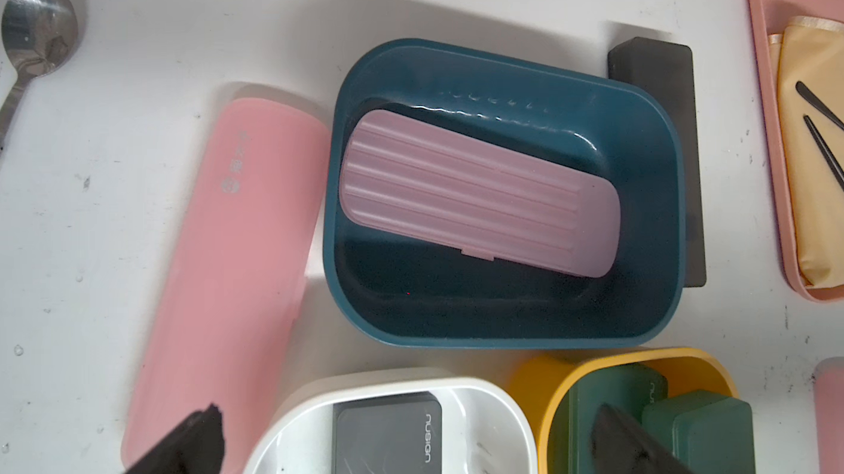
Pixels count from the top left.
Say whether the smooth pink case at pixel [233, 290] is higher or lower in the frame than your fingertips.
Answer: higher
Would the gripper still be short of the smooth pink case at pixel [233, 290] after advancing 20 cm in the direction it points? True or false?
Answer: false
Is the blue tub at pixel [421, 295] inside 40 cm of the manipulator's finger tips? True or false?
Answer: true
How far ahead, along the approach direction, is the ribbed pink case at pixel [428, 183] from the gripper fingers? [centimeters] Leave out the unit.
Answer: 18.4
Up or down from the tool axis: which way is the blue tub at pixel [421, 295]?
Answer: down
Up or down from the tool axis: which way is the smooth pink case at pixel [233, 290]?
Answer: down
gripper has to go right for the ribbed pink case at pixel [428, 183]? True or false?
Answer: true
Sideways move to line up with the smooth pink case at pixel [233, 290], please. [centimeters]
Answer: left: 10.6
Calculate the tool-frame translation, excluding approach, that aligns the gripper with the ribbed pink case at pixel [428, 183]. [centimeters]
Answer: right: 1.4, down: 2.6
